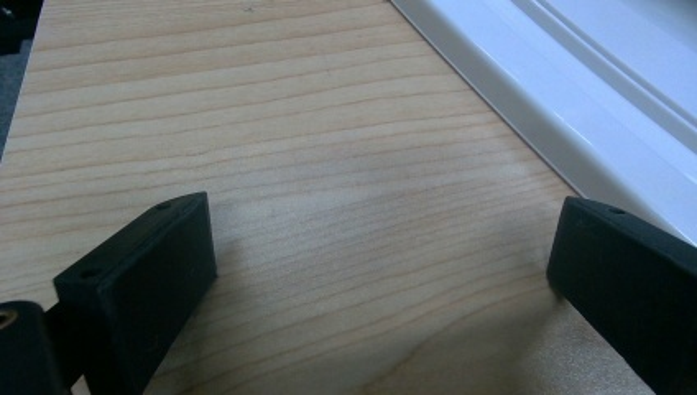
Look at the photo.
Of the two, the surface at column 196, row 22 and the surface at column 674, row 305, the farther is the surface at column 196, row 22.
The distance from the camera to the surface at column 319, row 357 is 93 millimetres.
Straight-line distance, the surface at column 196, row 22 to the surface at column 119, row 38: 30 millimetres.
